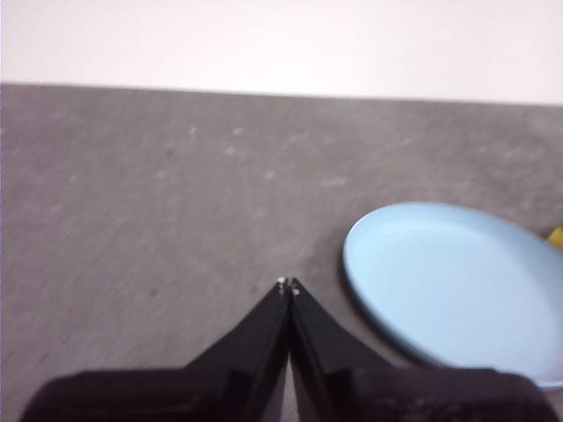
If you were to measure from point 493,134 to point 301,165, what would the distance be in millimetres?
397

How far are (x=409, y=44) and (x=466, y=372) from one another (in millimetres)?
838

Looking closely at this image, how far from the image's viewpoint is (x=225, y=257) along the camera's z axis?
1.120ft

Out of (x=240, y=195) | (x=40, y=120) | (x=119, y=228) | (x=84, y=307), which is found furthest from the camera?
(x=40, y=120)

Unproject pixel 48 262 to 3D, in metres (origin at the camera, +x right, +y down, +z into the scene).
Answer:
(-0.186, 0.039, 0.312)

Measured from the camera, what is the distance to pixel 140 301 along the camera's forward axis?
0.288m

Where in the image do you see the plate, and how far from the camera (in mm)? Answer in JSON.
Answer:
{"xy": [458, 290], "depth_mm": 331}

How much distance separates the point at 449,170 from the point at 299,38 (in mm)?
373

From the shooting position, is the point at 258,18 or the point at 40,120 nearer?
the point at 40,120

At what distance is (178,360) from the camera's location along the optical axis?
0.822 feet

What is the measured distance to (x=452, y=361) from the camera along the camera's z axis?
0.852 feet

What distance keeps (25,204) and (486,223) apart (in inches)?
17.41

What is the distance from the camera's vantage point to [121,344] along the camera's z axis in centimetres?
25.6

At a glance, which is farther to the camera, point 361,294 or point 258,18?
point 258,18

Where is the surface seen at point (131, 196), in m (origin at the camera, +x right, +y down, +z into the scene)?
(-0.159, -0.015, 0.407)

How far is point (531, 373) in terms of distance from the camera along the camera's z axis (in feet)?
0.879

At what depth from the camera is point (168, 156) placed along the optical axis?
0.496 m

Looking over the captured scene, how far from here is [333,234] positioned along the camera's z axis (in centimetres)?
38.9
